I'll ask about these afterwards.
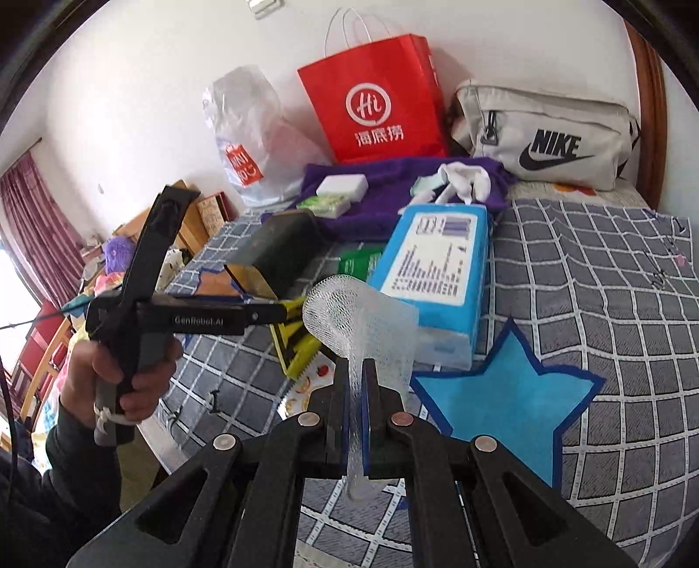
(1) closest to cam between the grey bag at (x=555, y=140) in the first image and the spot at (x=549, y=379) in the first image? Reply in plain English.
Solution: Comparing the grey bag at (x=555, y=140) in the first image and the spot at (x=549, y=379) in the first image, the smaller distance from the camera belongs to the spot at (x=549, y=379) in the first image.
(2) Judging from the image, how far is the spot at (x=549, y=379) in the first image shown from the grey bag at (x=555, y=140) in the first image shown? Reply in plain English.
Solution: The spot at (x=549, y=379) in the first image shown and the grey bag at (x=555, y=140) in the first image shown are 376 millimeters apart.
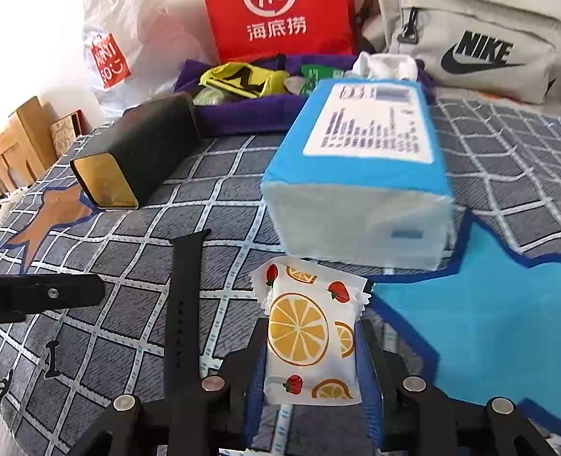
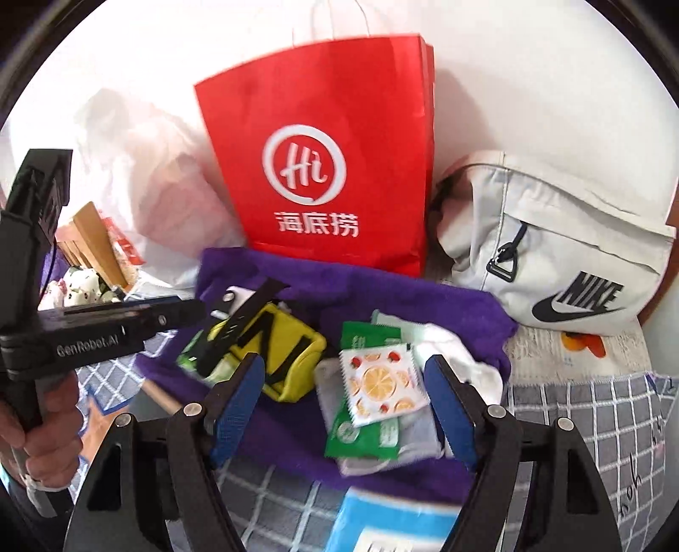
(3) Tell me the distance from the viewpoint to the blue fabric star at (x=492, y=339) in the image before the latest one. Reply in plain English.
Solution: The blue fabric star at (x=492, y=339) in the image before the latest one sits 107 millimeters from the camera.
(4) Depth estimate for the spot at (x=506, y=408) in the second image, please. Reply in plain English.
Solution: The camera is separated from the spot at (x=506, y=408) in the second image by 51 millimeters.
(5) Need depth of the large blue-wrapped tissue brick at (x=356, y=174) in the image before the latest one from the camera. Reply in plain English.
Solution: The depth of the large blue-wrapped tissue brick at (x=356, y=174) in the image before the latest one is 127 millimeters.
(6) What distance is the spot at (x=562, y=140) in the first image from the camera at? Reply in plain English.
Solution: As far as I can tell, the spot at (x=562, y=140) in the first image is 275 millimeters from the camera.
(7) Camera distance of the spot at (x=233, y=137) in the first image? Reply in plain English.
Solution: The image puts the spot at (x=233, y=137) in the first image at a depth of 434 millimeters.
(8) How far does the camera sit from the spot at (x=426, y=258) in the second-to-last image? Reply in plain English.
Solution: The distance from the camera to the spot at (x=426, y=258) in the second-to-last image is 141 millimeters.
